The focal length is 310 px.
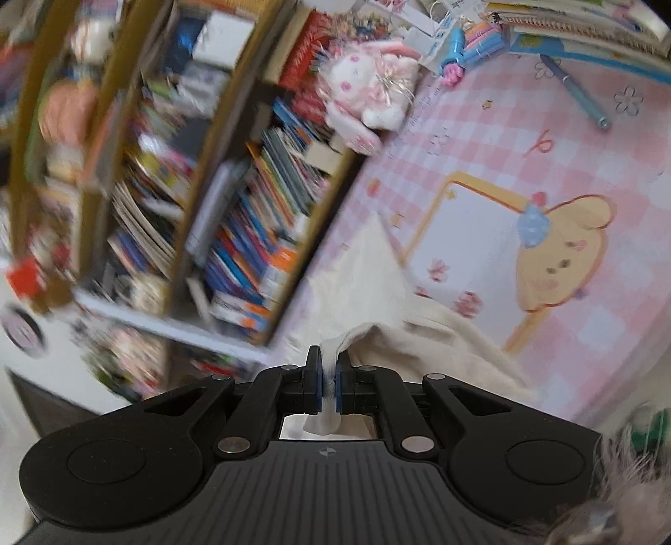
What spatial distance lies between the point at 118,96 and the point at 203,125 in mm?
225

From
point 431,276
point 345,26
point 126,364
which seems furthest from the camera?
point 126,364

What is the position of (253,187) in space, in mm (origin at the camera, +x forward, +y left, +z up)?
(719, 168, 220)

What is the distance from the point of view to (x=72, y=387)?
1202mm

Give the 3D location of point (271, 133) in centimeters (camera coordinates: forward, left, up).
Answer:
(65.3, 11.8, 33.0)

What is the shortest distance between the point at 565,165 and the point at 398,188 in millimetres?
284

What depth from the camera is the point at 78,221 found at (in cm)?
59.7

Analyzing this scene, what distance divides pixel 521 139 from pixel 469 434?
0.294 m

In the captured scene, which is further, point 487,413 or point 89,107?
point 89,107

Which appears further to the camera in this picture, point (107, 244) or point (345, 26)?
point (107, 244)

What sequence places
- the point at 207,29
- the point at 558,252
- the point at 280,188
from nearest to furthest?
the point at 558,252 → the point at 207,29 → the point at 280,188

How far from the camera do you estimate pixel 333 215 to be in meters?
0.697

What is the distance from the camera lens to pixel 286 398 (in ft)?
0.290

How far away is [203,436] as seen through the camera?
6.2 centimetres

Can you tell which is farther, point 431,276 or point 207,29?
point 207,29

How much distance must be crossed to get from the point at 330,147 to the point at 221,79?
0.913 feet

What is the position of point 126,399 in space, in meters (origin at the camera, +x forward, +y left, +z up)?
(1.225, 0.962, -0.592)

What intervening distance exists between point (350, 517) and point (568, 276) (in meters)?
0.215

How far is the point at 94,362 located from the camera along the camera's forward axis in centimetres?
103.2

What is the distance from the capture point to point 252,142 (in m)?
0.685

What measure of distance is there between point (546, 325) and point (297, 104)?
64.3 centimetres

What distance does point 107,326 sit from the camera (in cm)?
81.7

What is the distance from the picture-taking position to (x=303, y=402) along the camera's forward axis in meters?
0.090
